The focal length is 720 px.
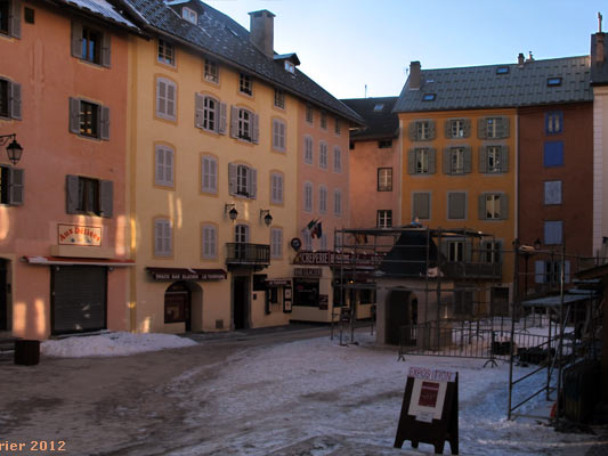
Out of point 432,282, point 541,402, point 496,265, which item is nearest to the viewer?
point 541,402

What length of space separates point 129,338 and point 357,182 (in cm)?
2834

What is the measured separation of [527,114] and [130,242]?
1084 inches

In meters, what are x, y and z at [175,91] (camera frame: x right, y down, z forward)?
(-5.16, -5.46, 29.10)

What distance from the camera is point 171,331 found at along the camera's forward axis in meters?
28.9

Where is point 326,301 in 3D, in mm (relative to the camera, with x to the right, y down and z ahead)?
(1142, 3676, 36045)

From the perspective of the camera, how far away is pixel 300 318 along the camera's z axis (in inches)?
1442

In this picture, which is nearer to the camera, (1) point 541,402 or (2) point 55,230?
(1) point 541,402

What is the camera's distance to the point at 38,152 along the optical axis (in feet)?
77.2

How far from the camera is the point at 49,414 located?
13.5 m

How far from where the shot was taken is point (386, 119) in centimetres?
5107

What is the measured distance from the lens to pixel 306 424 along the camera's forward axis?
1212cm

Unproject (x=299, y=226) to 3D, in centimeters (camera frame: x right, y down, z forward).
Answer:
(-24, -9, 3790)

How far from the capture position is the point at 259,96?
34.6 metres

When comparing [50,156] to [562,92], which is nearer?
[50,156]

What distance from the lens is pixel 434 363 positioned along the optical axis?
19918 mm

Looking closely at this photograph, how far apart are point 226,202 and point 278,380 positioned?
1540 centimetres

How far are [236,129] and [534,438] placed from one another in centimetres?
2365

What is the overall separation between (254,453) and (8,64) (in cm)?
1745

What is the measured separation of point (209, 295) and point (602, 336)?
20114 mm

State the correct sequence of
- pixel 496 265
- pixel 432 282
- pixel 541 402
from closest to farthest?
pixel 541 402, pixel 432 282, pixel 496 265

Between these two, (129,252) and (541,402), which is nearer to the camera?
(541,402)

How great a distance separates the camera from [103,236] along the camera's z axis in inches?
1013
